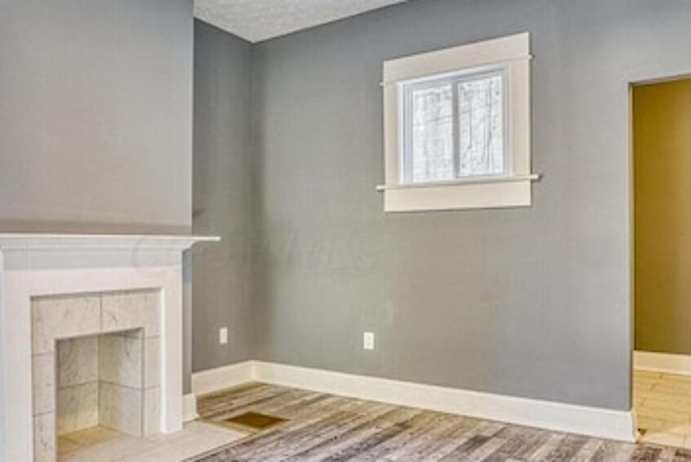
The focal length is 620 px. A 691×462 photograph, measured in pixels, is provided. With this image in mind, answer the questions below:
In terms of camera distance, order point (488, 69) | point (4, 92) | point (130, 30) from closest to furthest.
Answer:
point (4, 92), point (130, 30), point (488, 69)

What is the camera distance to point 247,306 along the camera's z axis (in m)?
5.08

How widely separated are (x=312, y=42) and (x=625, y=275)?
2.80m

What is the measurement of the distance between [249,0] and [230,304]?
90.1 inches

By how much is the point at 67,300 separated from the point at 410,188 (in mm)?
2459

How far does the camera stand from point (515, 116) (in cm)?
414

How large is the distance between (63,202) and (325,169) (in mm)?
2219

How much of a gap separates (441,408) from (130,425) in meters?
2.09

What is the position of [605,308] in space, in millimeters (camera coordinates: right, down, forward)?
(1485, 458, 3870)

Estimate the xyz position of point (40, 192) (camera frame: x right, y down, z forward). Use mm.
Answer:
(-1589, -200, 3037)

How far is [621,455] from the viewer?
11.6ft

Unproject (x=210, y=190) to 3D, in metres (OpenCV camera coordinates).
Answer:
(-1.07, -0.31, 4.75)

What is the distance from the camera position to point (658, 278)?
5.85m

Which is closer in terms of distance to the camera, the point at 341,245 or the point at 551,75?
the point at 551,75

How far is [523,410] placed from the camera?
13.4 ft

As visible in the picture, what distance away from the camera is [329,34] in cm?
489

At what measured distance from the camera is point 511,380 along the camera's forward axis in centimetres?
412

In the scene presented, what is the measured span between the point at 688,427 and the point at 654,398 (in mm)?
776

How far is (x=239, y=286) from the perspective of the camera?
5.02 m

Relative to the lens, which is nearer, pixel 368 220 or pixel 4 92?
pixel 4 92

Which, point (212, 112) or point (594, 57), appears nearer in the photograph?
point (594, 57)

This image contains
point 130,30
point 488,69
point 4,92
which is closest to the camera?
point 4,92

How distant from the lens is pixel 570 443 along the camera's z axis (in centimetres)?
373
